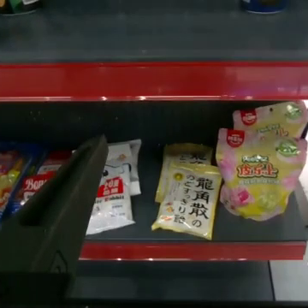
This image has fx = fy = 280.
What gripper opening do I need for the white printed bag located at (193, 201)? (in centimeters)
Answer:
About 11.8 cm.
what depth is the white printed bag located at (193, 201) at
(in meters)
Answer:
0.648 m from the camera.
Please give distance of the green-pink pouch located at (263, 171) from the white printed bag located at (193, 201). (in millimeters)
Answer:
Estimated: 177 mm.
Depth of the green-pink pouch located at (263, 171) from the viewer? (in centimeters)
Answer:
Looks like 56.7 cm.
